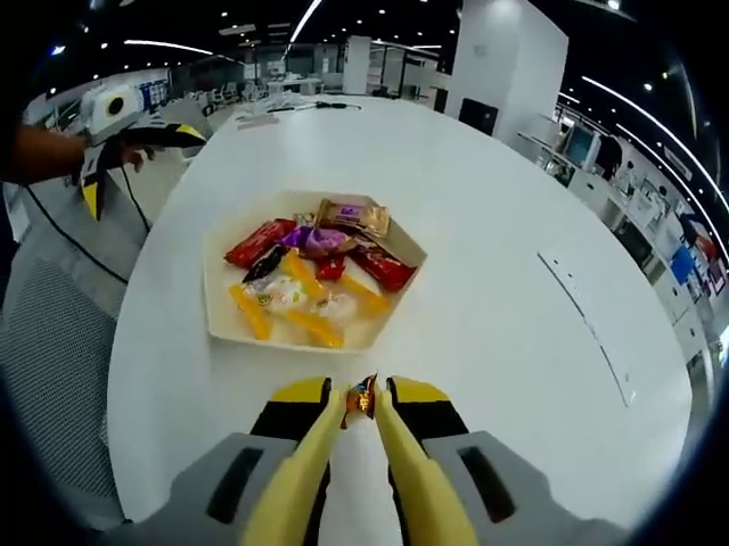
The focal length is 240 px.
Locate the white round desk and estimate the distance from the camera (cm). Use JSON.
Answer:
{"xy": [490, 284], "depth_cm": 25.0}

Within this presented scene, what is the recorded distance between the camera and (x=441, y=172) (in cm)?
45.4

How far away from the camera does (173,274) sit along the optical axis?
216 mm

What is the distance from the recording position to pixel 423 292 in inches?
9.20

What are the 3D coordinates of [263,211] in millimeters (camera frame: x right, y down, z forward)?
(-117, -76, 265)

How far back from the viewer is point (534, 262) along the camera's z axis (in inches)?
11.40

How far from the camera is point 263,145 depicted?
498 millimetres

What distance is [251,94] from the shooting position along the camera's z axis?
14.195 ft

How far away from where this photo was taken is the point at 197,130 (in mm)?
1009

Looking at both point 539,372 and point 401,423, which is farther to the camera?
point 539,372

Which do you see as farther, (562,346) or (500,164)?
(500,164)

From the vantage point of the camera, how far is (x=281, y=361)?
0.174m

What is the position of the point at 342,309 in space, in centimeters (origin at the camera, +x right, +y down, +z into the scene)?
(-1.4, 2.6, 17.8)

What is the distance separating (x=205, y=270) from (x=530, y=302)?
352mm

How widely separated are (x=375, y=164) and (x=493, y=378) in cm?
41.6

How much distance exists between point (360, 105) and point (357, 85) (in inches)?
209.51

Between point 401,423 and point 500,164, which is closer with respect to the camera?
point 401,423

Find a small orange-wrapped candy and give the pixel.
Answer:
(361,397)

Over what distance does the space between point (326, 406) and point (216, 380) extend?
13.3 cm
